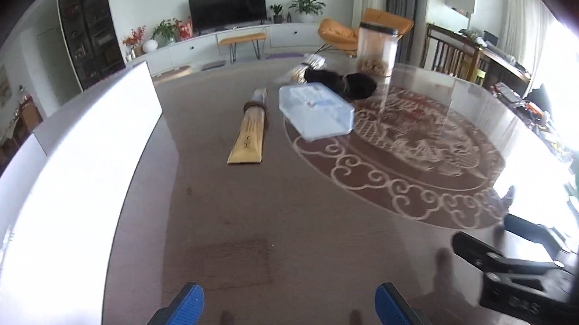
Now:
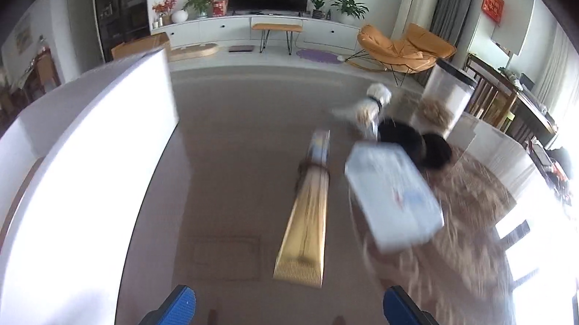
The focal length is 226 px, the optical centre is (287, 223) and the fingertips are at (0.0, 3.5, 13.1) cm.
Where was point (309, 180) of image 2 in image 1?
[248, 113]
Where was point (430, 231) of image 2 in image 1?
[338, 117]
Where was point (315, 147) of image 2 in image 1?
[255, 95]
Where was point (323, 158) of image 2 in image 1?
[261, 101]
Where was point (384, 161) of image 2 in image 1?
[302, 90]
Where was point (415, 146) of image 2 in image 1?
[335, 82]
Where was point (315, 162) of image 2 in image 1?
[253, 103]
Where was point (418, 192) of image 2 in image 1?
[328, 100]
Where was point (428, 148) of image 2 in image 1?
[350, 83]
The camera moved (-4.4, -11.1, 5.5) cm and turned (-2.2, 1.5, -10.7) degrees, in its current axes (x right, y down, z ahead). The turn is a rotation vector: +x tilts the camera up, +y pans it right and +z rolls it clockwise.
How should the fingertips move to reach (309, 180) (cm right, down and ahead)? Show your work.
In image 1: (248, 113)
Lens distortion: too large to triangulate
Estimated depth ≈ 18.1 cm
Right of the camera = (x - centre x) * depth / focal length = (309 - 287) * 18.1 / 226 = 1.8 cm
Down from the camera = (y - centre y) * depth / focal length = (180 - 223) * 18.1 / 226 = -3.4 cm
Offset = (right, down, depth) - fingertips = (1.8, -3.4, 18.1) - (0.0, 3.5, 13.1) = (1.8, -6.9, 5.0) cm
Would the fingertips close on that exact spot? no
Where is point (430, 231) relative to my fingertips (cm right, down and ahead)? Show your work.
In image 1: (338, 117)
Lens distortion: too large to triangulate
Estimated depth ≈ 15.4 cm
Right of the camera ≈ 11.3 cm
Down from the camera ≈ 0.6 cm
Offset = (right, down, depth) - fingertips = (11.3, 0.6, 15.4) - (0.0, 3.5, 13.1) = (11.3, -2.9, 2.3) cm
Would the fingertips close on that exact spot? no
